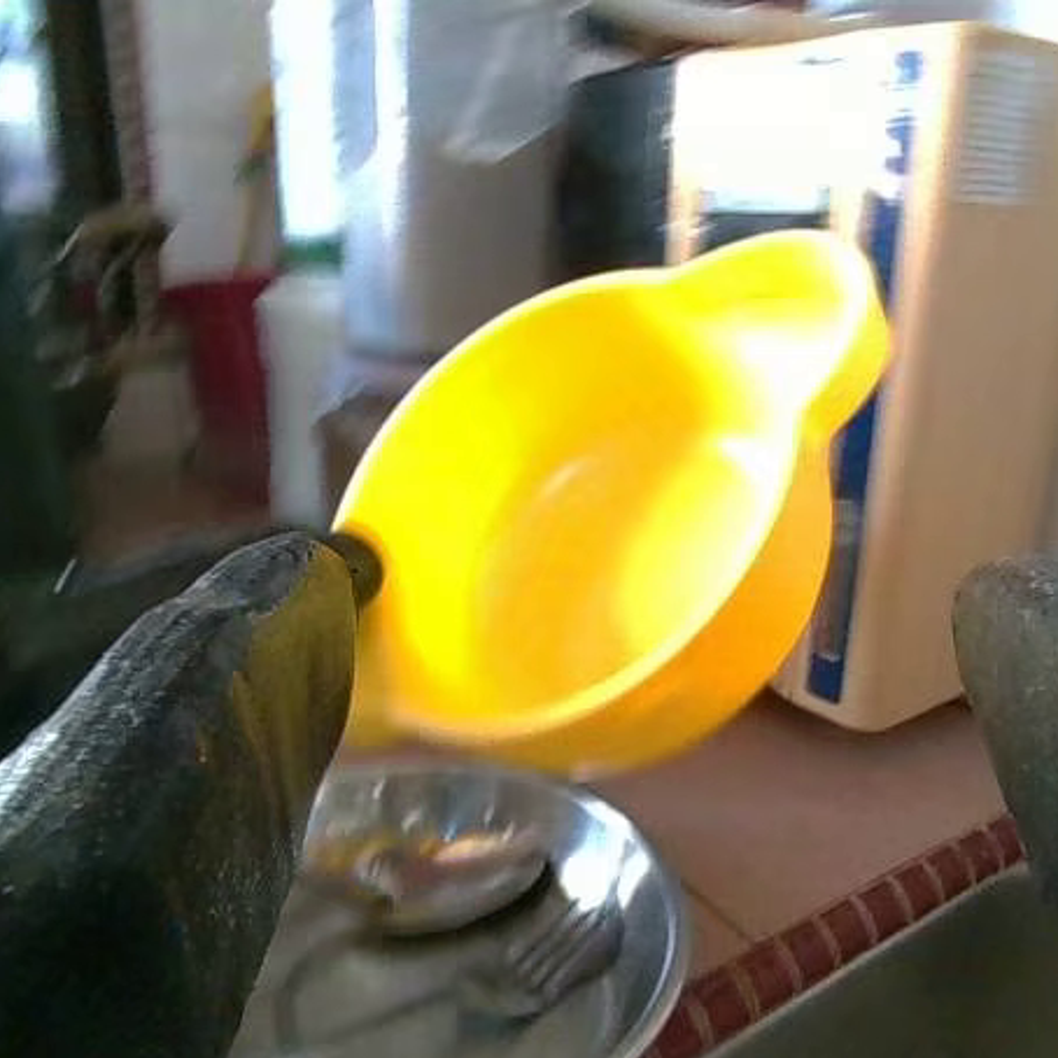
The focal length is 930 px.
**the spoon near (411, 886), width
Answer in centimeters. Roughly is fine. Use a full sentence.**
The estimated width of the spoon near (411, 886) is 3 cm.

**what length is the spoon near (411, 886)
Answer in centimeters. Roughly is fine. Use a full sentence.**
The span of the spoon near (411, 886) along its longest direction is 8 cm.

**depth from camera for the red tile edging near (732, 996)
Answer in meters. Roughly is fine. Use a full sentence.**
Seen from the camera, the red tile edging near (732, 996) lies at a depth of 0.29 m.

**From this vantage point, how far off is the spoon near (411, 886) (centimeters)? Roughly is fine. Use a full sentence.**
The distance between the lens and the spoon near (411, 886) is 31 cm.

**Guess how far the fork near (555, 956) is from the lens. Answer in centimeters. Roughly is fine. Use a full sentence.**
The camera is separated from the fork near (555, 956) by 29 cm.

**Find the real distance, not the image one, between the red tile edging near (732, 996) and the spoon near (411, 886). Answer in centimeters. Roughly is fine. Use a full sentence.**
The Euclidean distance from the red tile edging near (732, 996) to the spoon near (411, 886) measures 11 cm.

